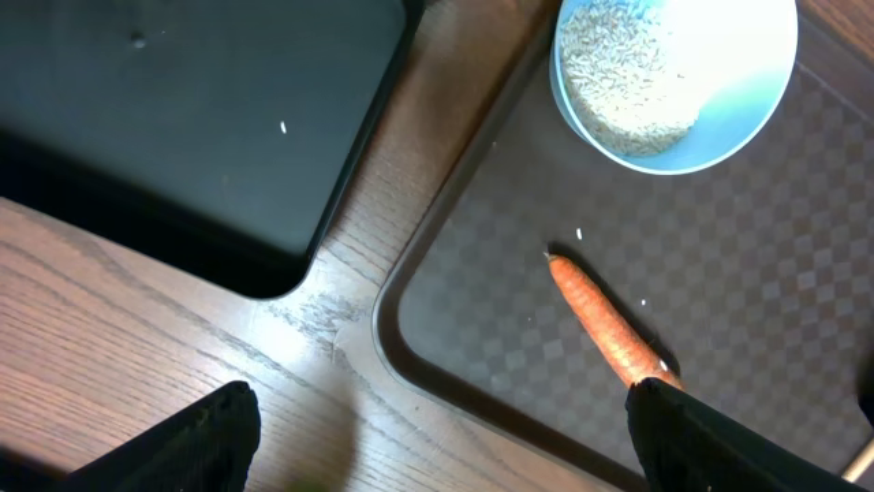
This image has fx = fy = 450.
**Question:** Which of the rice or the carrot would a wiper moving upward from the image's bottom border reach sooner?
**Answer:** the carrot

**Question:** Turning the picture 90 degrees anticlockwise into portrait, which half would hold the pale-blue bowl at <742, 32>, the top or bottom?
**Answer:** top

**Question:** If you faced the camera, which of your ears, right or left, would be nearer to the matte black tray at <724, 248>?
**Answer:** left

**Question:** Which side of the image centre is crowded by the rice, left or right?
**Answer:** right

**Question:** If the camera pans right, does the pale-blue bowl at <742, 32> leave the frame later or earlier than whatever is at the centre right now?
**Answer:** later

